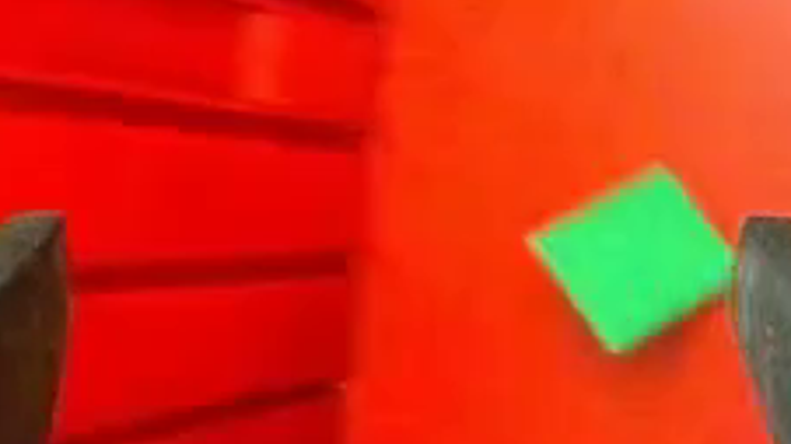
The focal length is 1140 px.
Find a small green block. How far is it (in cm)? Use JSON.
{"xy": [635, 253], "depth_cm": 26.0}
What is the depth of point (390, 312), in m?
0.297
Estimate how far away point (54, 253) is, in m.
0.101
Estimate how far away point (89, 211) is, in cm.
21.5
